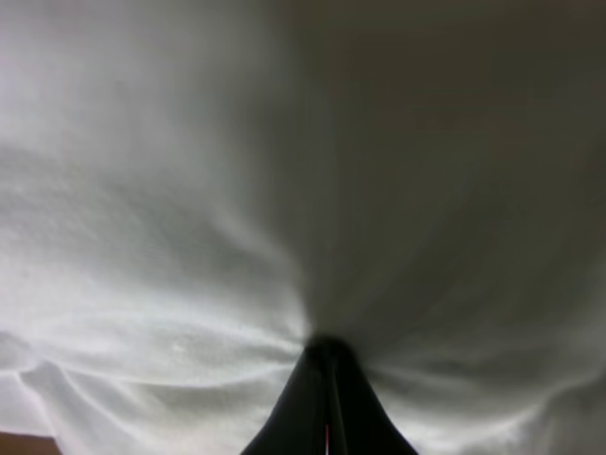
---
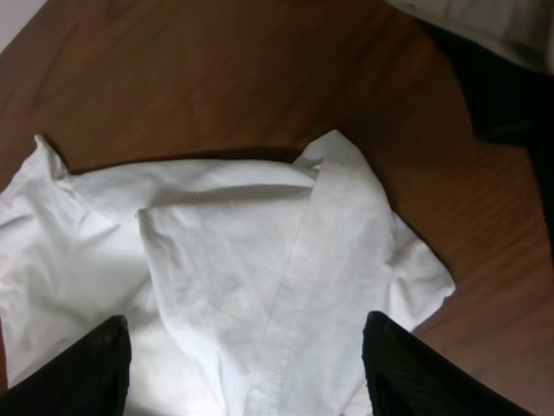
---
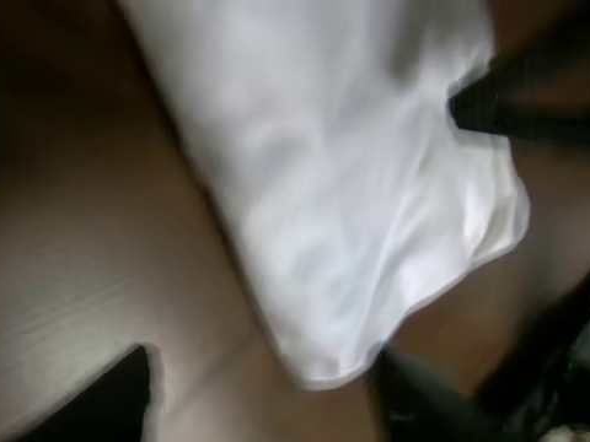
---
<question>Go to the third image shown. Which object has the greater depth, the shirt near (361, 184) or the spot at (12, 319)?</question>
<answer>It's the shirt near (361, 184).</answer>
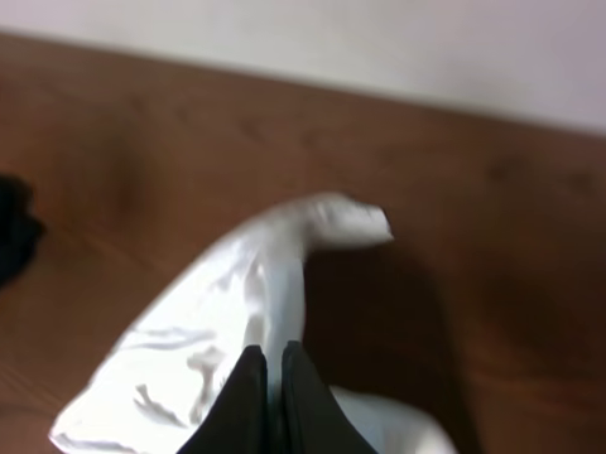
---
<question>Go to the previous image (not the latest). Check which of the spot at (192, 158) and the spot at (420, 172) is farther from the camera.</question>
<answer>The spot at (420, 172) sits farther back.</answer>
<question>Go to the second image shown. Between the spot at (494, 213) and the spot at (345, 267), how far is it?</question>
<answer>9.8 cm</answer>
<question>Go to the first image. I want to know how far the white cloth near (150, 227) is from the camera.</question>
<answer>About 10.4 cm.</answer>
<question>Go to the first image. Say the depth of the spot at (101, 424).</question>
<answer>It's about 15.7 cm away.</answer>
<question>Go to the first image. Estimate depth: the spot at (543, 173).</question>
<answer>It's 7.7 cm away.</answer>
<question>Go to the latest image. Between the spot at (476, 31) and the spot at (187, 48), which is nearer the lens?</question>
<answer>Pretty sure it's the spot at (476, 31).</answer>
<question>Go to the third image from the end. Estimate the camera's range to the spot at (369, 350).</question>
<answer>I'd say 9.5 cm.</answer>
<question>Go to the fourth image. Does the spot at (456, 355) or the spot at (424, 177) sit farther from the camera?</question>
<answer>My answer is the spot at (424, 177).</answer>
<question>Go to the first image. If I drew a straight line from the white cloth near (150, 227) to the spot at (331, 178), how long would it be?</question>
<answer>I'd say 4.9 cm.</answer>
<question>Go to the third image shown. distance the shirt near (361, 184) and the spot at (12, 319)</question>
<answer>The distance is about 18.1 cm.</answer>
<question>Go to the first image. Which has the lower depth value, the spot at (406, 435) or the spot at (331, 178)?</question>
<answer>That would be the spot at (331, 178).</answer>
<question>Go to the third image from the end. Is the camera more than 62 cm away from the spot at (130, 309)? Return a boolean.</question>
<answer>False</answer>
